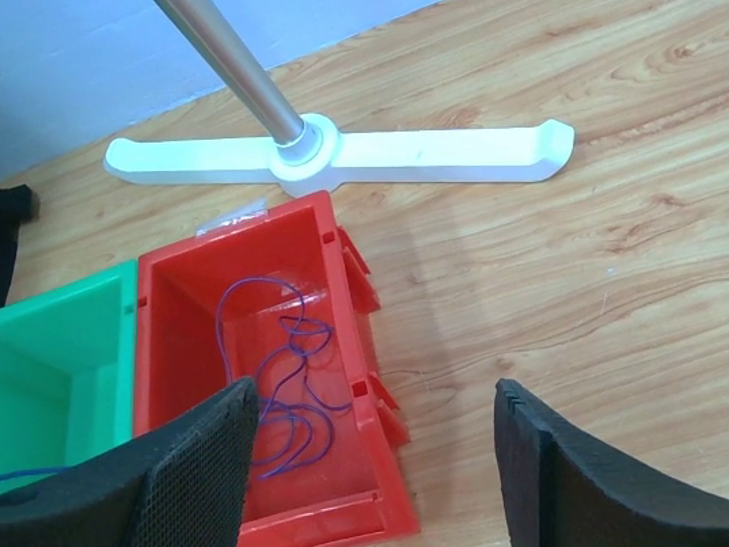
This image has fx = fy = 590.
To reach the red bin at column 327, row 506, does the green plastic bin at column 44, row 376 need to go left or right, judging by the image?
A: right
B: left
A
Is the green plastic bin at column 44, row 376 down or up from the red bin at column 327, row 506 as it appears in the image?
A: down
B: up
B
